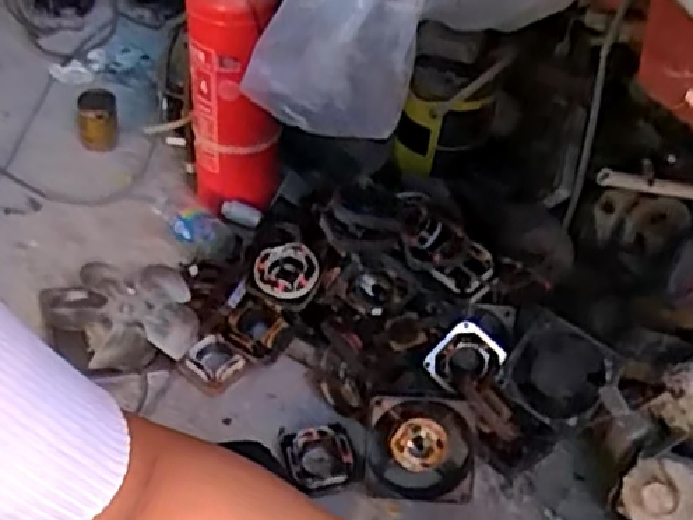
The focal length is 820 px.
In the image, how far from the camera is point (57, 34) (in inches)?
61.09

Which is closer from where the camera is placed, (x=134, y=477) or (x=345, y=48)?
(x=134, y=477)

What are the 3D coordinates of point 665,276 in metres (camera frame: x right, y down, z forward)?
(0.401, 0.023, 1.135)

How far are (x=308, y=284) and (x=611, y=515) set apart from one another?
0.419 m

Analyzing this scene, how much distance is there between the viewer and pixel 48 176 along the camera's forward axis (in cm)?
129.9

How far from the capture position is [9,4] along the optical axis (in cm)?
152.4

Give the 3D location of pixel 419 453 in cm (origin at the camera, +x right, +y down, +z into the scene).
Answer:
(8.0, 21.9, 94.2)

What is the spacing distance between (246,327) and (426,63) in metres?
0.453

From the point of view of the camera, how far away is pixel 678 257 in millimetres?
1129

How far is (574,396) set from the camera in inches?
39.59

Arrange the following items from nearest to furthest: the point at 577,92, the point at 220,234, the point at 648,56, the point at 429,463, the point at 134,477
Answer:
1. the point at 134,477
2. the point at 648,56
3. the point at 429,463
4. the point at 220,234
5. the point at 577,92

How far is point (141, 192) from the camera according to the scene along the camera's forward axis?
4.166 feet

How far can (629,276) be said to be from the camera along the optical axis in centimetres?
114.9

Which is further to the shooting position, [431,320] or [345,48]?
[431,320]

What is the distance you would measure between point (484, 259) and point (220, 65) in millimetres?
413

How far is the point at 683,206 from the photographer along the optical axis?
1.184 m

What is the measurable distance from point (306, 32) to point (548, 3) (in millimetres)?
196

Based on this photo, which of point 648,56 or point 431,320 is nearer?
point 648,56

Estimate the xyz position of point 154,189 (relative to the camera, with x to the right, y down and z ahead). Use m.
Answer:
(-0.303, -0.111, 1.270)

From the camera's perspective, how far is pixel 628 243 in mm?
1145

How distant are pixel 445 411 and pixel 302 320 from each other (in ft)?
0.692

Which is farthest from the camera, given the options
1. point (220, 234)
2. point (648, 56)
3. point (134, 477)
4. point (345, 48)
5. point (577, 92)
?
point (577, 92)

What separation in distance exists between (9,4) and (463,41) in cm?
88.9
